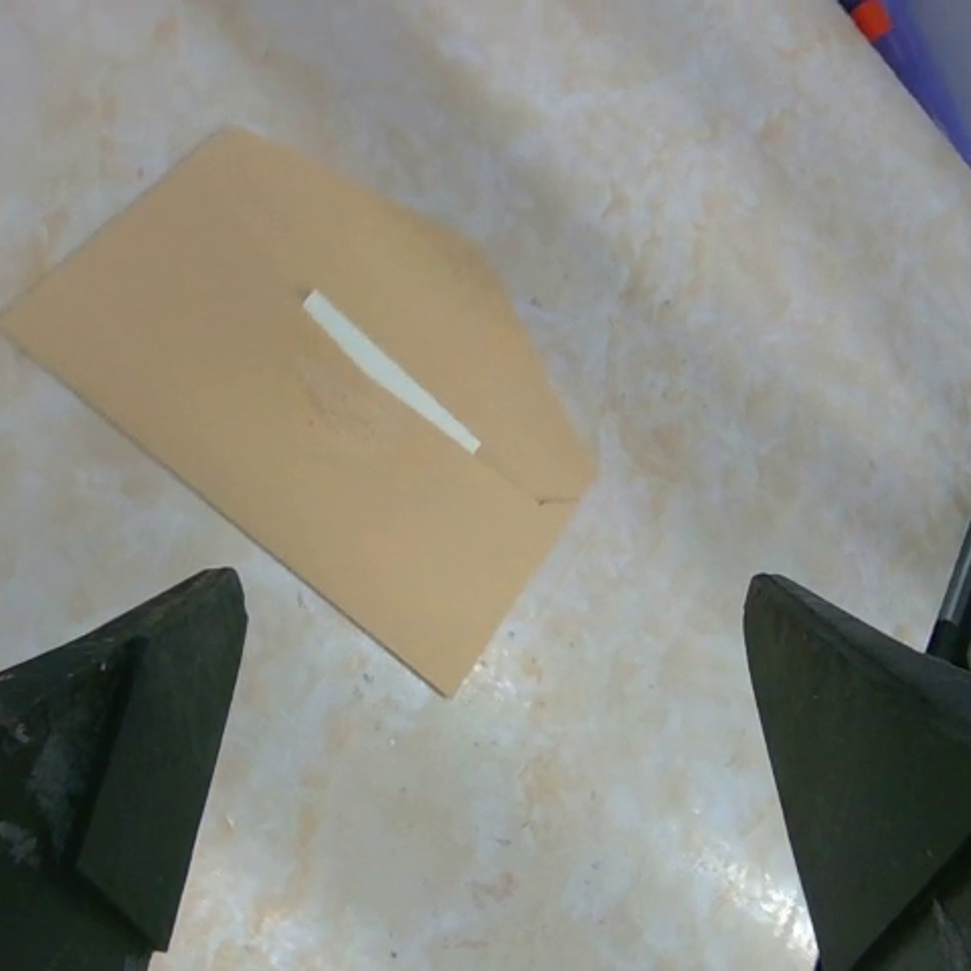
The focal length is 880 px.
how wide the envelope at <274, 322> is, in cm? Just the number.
22.1

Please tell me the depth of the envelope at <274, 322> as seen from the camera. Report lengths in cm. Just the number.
35.4

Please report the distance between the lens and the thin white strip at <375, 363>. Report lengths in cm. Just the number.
37.1

